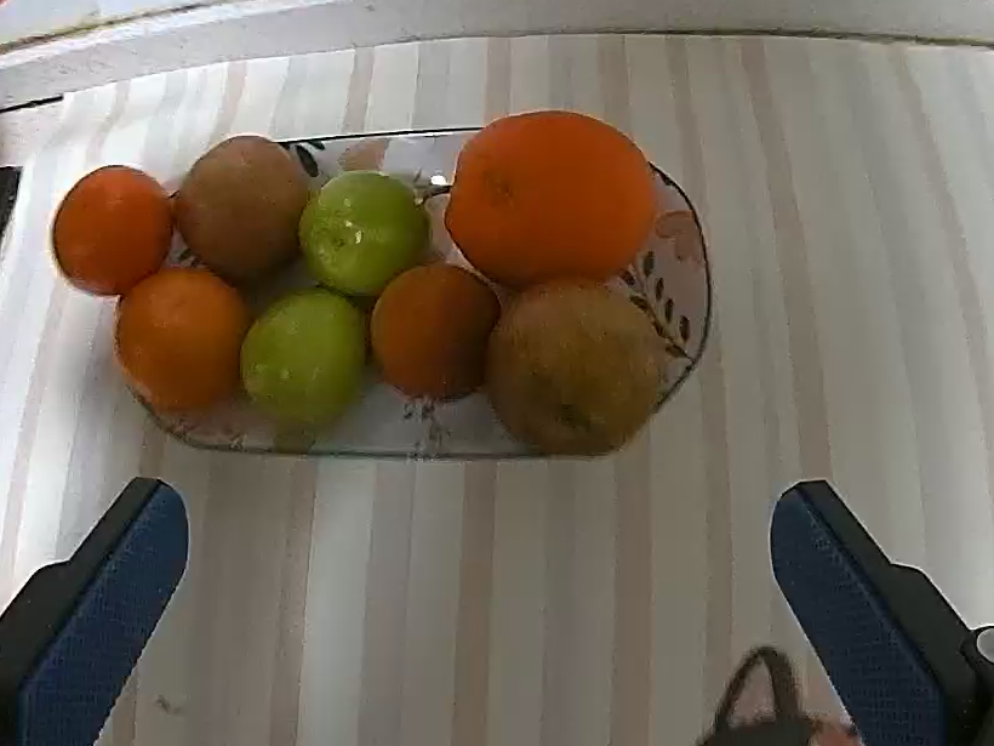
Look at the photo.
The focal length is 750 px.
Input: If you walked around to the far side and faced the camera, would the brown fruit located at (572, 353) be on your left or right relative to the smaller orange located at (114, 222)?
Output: left
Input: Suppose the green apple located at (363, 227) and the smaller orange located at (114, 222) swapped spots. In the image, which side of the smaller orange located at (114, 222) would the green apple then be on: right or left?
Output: left
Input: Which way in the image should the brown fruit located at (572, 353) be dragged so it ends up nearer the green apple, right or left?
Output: left
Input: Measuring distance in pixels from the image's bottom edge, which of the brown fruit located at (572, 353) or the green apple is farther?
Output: the green apple
